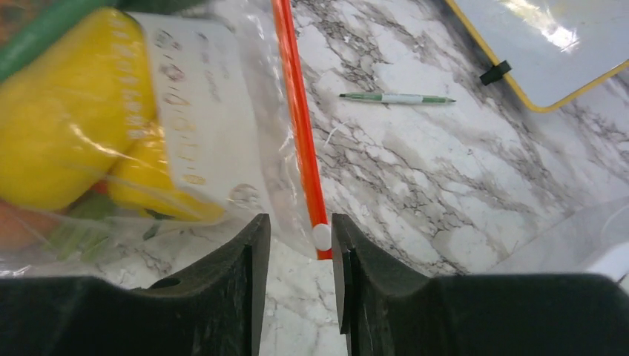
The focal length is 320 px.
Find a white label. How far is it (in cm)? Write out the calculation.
Pixel: (202, 96)
Edges: (160, 122), (250, 99)
Apparent span = sqrt((250 - 160)**2 + (122 - 99)**2) = 93 px
True span ~ 4.7 cm
Depth = focal length * true span / apparent span = 320 * 4.7 / 93 = 16.2 cm
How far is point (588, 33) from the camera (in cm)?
32.6
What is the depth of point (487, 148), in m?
0.358
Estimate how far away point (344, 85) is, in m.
0.337
